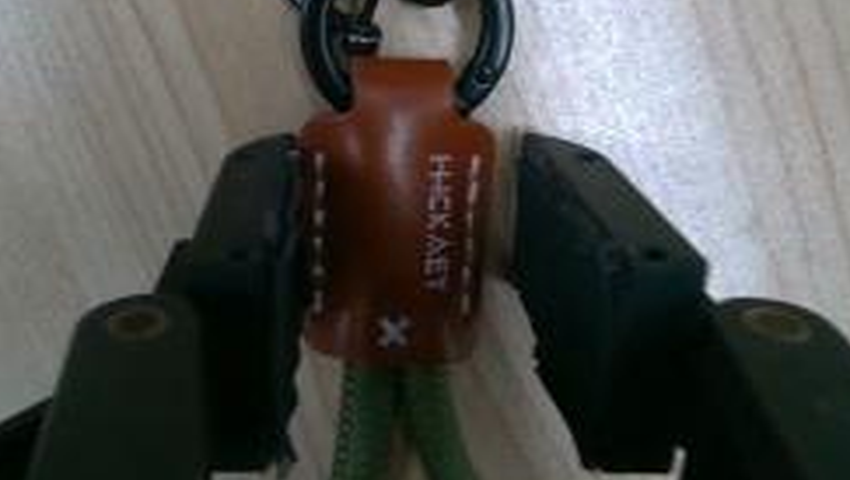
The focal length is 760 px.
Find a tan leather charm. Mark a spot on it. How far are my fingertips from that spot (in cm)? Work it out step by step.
Where the fingertips would meet: at (405, 197), depth ~ 11.2 cm
Tan leather charm: at (393, 159), depth ~ 8.3 cm
Ahead = object depth - fingertip depth = 8.3 - 11.2 = -2.9 cm
Right of the fingertips ~ -0.4 cm
Down from the fingertips ~ -0.6 cm
Total distance = sqrt(ahead**2 + right**2 + down**2) = sqrt((-2.9)**2 + (-0.4)**2 + (-0.6)**2) = 3.0 cm
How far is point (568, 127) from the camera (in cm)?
10.7
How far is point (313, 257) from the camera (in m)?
0.088
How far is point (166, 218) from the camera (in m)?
0.110
